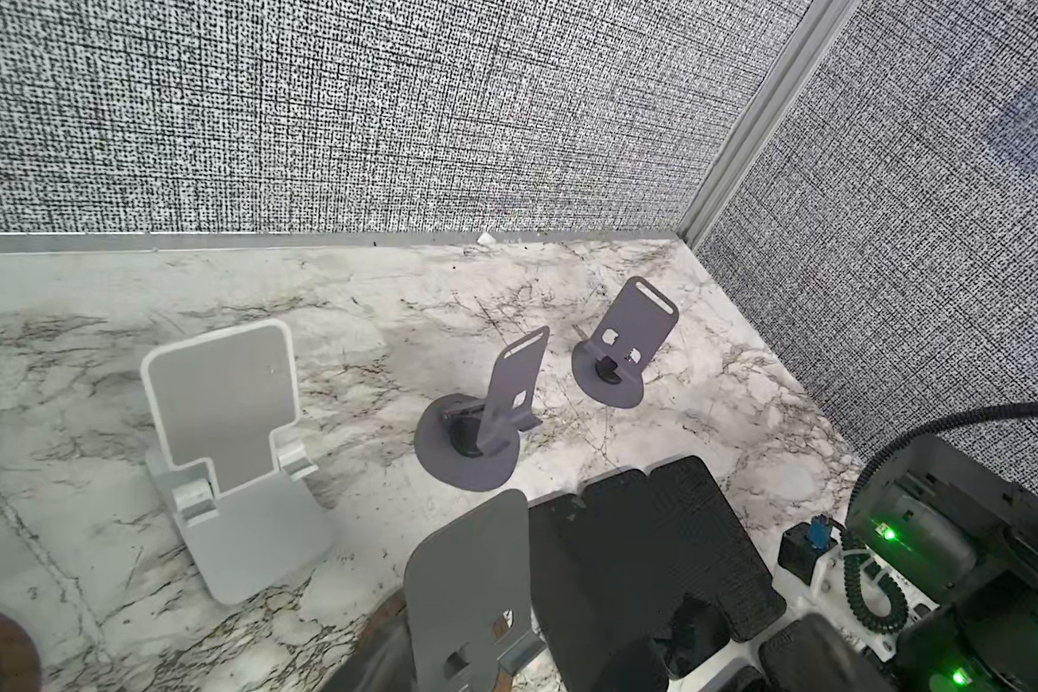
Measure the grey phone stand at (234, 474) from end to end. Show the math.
Actual size ≈ 14.3 cm
Opposite edges: (204, 334), (260, 589)
Size in the image = √((260 − 204)² + (589 − 334)²) = 261 px
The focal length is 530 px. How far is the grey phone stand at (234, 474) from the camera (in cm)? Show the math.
Depth = focal length × actual size ÷ size in the image = 530 × 14.3 ÷ 261 = 29.0 cm
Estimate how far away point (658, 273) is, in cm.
73.0
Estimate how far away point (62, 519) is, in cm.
28.8
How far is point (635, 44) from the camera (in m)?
0.591
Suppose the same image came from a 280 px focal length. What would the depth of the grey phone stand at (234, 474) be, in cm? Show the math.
Depth = focal length × actual size ÷ size in the image = 280 × 14.3 ÷ 261 = 15.3 cm
